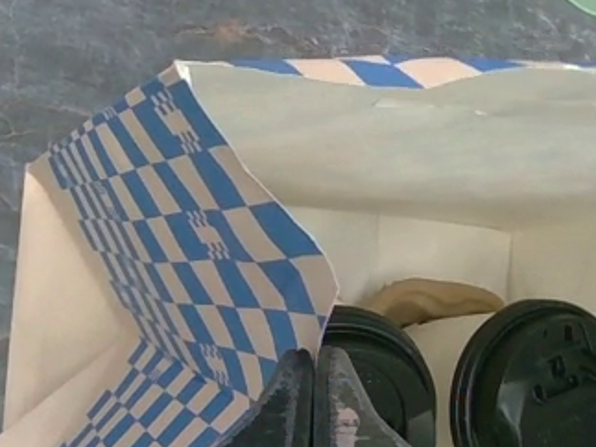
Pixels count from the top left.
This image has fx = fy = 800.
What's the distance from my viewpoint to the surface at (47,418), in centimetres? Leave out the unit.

33.9

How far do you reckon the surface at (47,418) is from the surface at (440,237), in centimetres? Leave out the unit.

21.9

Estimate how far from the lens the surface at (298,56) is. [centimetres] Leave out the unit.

44.7

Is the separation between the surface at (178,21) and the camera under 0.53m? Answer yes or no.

yes

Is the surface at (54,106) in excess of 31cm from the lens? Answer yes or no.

yes

